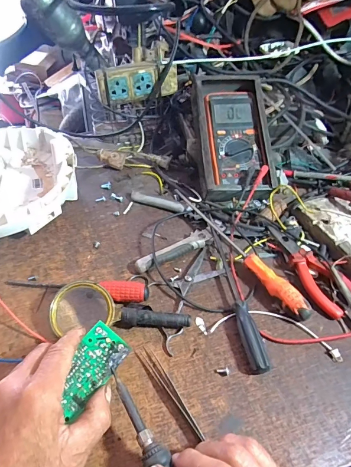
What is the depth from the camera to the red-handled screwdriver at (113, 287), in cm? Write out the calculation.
Opposite edges: (6, 284), (146, 284)
True size parallel to the image plane ≈ 16.4 cm
Size in the image = 146 - 6 = 140 px
Focal length ≈ 330 px
Distance = focal length × true size / size in the image = 330 × 16.4 / 140 = 38.7 cm
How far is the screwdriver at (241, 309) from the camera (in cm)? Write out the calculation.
Opposite edges: (213, 230), (257, 374)
True size parallel to the image plane ≈ 18.1 cm
Size in the image = √((257 - 213)² + (374 - 230)²) = 151 px
Distance = focal length × true size / size in the image = 330 × 18.1 / 151 = 39.6 cm
